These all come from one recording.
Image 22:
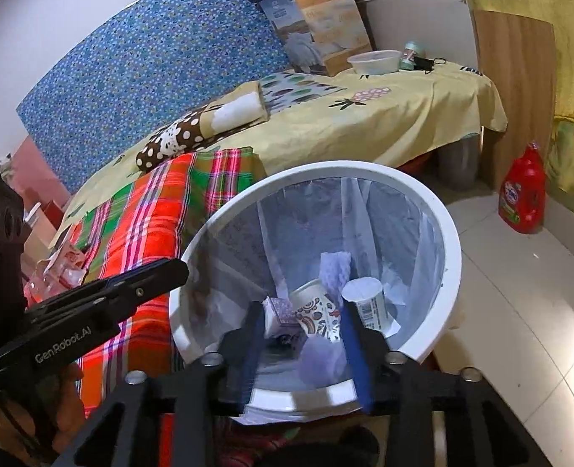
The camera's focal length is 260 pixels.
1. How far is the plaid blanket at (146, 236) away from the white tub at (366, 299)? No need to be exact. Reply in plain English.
Close to 19 centimeters.
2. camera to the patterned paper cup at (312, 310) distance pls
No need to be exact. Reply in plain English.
Roughly 18 centimeters from the viewpoint.
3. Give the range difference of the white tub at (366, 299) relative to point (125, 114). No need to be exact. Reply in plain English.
Around -61 centimeters, I think.
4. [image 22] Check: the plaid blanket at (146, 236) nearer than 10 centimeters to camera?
no
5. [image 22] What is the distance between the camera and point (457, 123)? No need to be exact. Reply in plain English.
The camera is 40 centimeters from point (457, 123).
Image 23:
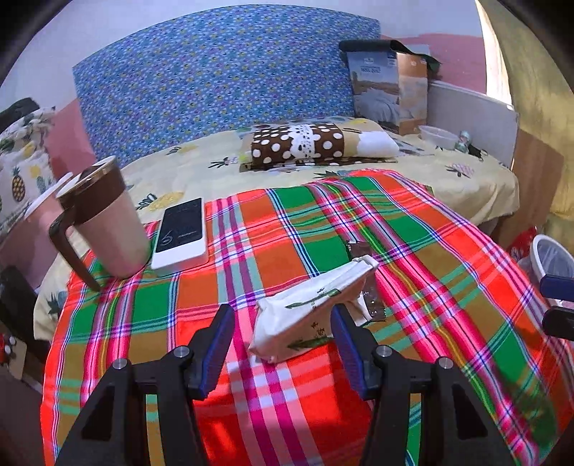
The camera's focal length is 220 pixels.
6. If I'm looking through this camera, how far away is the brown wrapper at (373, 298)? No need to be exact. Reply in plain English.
That's 15 centimeters.
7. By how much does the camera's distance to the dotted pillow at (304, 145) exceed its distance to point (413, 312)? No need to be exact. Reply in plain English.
Roughly 39 centimeters.
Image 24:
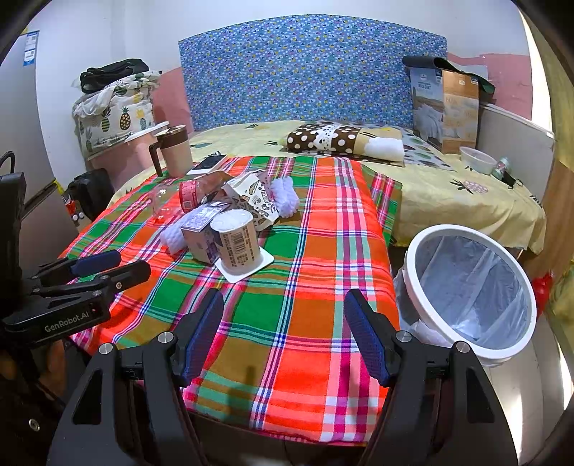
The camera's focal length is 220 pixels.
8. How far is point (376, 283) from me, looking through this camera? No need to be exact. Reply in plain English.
That's 16 centimeters.
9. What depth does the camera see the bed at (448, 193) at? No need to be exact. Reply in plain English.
It's about 38 centimeters away.
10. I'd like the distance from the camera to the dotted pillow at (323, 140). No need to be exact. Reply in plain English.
I'd say 54 centimeters.
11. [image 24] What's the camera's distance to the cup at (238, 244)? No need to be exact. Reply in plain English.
Maybe 16 centimeters.
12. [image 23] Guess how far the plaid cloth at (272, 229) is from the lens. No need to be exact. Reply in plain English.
Its depth is about 22 centimeters.
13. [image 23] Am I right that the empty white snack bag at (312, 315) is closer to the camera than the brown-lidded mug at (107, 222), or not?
yes
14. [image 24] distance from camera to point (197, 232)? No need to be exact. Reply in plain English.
That's 16 centimeters.
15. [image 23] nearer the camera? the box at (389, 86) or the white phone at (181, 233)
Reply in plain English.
The white phone is closer.
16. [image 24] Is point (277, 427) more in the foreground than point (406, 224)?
yes
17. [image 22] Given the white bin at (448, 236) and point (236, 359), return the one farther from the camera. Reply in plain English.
Farther: the white bin at (448, 236)
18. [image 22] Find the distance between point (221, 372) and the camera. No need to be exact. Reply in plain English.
I'd estimate 7 centimeters.
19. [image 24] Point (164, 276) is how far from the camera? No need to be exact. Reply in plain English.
18 centimeters from the camera.
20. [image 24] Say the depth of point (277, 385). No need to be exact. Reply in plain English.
About 11 centimeters.
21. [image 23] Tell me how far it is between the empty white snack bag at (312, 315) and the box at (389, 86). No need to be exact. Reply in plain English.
Straight line: 113 centimeters.
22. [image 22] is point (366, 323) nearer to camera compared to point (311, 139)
yes
